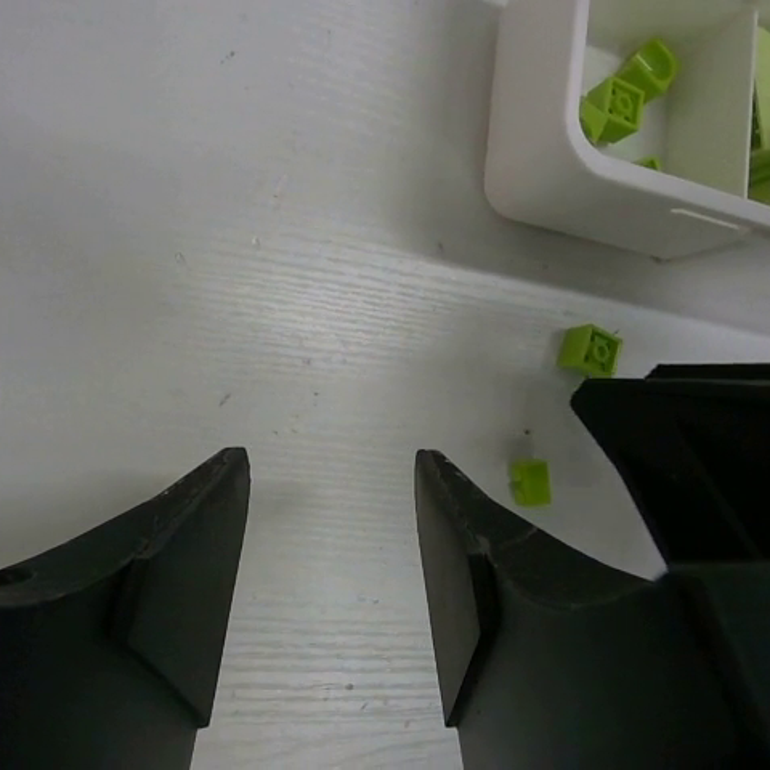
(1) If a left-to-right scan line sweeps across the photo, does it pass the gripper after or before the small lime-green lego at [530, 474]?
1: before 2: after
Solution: 1
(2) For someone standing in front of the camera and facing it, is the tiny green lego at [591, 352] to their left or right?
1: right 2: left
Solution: 2
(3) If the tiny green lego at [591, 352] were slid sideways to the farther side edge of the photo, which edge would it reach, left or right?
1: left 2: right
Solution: 1
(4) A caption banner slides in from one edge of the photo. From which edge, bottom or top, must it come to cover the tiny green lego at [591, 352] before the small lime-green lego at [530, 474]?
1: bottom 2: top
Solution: 2
